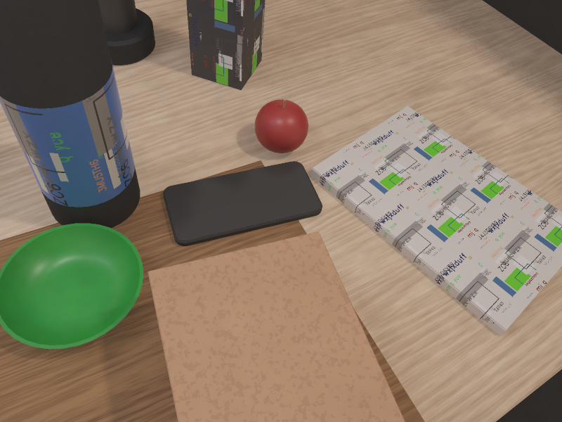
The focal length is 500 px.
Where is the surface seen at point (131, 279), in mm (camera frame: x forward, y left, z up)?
(438, 132, -60)

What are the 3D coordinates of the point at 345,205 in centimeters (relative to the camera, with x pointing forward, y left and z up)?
(52.7, -6.9, 0.6)

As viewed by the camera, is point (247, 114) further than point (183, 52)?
No

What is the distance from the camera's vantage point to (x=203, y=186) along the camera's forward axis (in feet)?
1.691

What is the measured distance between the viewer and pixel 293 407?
1.020 feet

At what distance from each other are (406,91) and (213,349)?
460 millimetres

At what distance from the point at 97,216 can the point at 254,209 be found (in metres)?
0.149

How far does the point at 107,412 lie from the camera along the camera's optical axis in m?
0.382

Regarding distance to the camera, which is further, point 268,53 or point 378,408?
point 268,53

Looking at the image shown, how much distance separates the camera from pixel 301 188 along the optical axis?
525mm

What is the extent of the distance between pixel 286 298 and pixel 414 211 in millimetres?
217

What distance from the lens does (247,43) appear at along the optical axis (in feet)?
1.936

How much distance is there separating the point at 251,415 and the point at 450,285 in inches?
9.64

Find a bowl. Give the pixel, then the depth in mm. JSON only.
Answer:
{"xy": [69, 285], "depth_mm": 439}

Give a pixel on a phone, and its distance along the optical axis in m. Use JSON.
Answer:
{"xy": [240, 202], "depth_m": 0.507}

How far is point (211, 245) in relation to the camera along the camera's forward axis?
48.3 centimetres

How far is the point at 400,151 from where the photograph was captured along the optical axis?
22.34 inches

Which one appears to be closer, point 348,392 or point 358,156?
point 348,392

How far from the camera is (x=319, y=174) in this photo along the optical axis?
537 millimetres

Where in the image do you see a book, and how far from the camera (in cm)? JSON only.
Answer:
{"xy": [449, 214], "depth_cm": 51.7}
